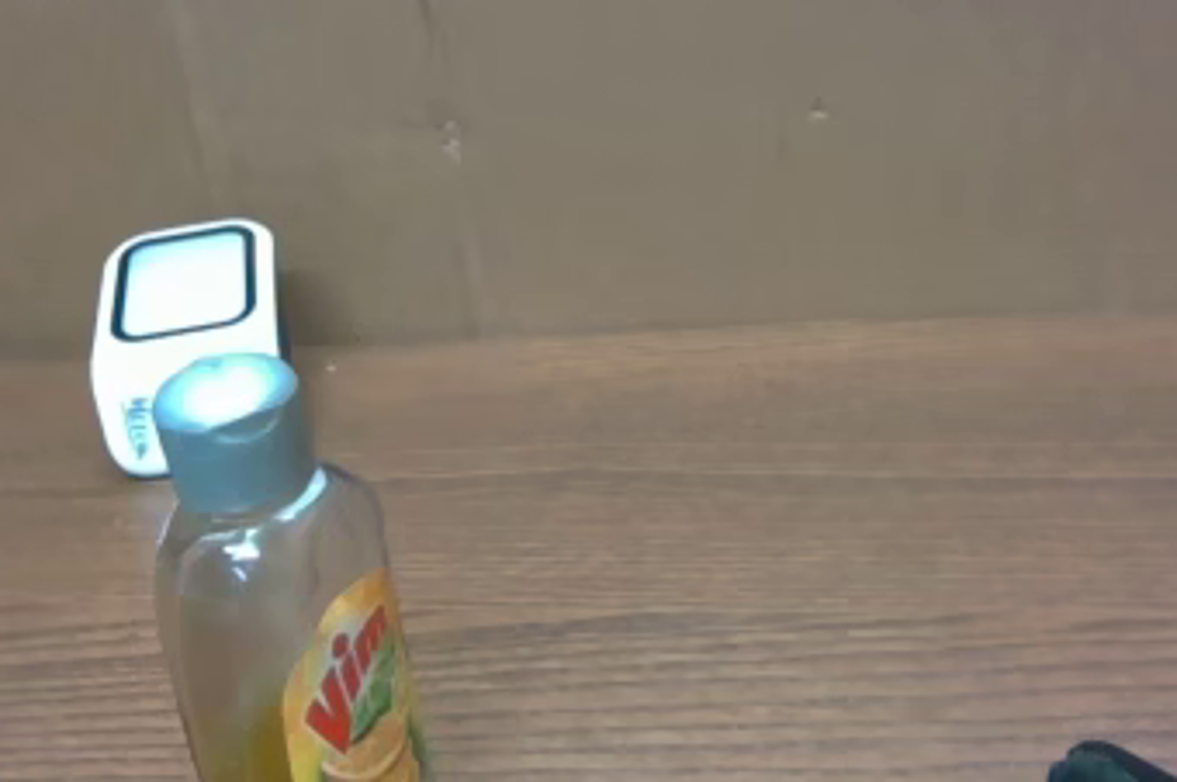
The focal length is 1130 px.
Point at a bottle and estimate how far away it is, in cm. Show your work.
Location: (275, 583)
Endpoints: (178, 703), (408, 649)
Apparent span = sqrt((408 - 178)**2 + (703 - 649)**2) = 236 px
Physical span ~ 5.3 cm
Distance = focal length * physical span / apparent span = 1130 * 5.3 / 236 = 25.4 cm
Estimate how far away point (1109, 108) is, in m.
0.535
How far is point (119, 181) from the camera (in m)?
0.667
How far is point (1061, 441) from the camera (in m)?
0.474
